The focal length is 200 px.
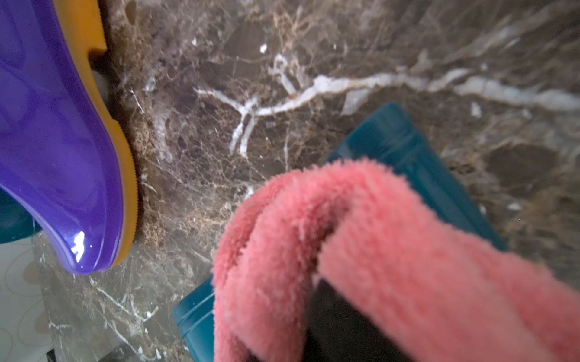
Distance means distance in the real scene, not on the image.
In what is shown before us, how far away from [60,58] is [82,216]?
0.106 m

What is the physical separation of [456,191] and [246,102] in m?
0.104

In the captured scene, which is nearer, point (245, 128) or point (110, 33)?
point (245, 128)

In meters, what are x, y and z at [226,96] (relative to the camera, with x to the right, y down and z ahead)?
(-0.037, -0.047, 0.121)

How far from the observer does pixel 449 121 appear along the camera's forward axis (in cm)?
7.3

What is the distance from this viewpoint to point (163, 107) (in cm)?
15.1

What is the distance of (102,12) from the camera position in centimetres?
17.4

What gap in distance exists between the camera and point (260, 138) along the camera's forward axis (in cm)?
11.3

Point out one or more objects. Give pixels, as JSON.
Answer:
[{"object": "pink cloth", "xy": [392, 250]}]

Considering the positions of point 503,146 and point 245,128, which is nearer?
point 503,146

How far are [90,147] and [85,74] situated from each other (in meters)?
0.054

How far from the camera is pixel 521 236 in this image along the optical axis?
0.068 meters

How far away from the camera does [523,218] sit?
0.067 m

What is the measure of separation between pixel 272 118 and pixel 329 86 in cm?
3.3

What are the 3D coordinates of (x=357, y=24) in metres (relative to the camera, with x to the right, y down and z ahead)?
(0.028, -0.060, 0.084)

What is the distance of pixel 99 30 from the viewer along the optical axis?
0.165 m

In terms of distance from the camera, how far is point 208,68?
125 millimetres

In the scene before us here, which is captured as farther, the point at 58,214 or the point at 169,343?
the point at 169,343
